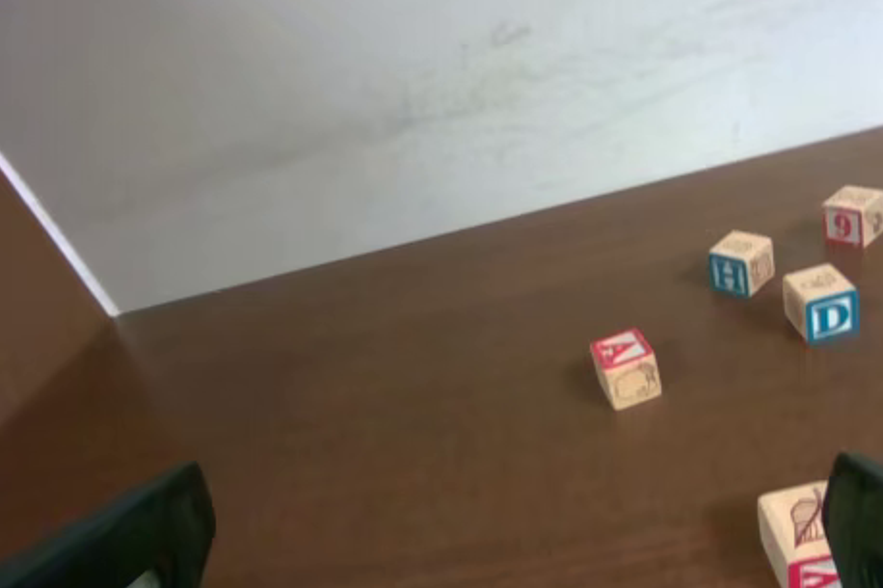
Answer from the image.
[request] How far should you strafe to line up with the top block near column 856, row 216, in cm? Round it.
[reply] right: 23
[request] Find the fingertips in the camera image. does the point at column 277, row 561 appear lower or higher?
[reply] lower
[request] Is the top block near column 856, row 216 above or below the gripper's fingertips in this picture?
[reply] above
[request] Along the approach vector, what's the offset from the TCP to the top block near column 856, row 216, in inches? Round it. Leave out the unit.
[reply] 13
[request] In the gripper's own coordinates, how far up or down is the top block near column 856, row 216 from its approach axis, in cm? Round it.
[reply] down: 8
